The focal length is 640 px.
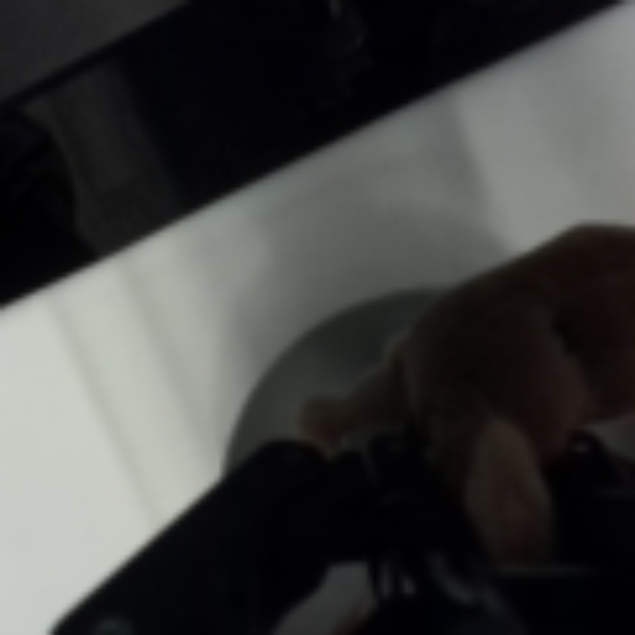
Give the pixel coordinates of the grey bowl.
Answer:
(317, 375)

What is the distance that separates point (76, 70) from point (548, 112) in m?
0.208

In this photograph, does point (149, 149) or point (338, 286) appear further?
point (149, 149)

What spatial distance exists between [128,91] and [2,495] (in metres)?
0.916

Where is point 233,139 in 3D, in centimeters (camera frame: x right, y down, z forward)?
(-14.1, -30.2, 108.3)

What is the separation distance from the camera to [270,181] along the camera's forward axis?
11.49 inches

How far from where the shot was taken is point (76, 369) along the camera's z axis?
310mm

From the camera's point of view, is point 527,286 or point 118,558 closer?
point 527,286

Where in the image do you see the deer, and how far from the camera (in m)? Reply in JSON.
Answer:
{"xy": [579, 343], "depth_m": 0.120}

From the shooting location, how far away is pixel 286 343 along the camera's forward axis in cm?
29.8

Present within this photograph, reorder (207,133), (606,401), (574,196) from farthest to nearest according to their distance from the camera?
(207,133), (574,196), (606,401)

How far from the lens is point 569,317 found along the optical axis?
121mm

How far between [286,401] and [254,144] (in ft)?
2.945

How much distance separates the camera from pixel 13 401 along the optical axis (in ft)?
1.031

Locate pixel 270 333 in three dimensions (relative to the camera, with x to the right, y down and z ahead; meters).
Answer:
(-0.022, 0.007, 0.299)

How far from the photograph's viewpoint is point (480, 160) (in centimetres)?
28.2

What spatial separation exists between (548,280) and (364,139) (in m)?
0.179

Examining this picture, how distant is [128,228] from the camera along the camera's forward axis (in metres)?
1.116

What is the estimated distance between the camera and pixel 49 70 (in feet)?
0.915
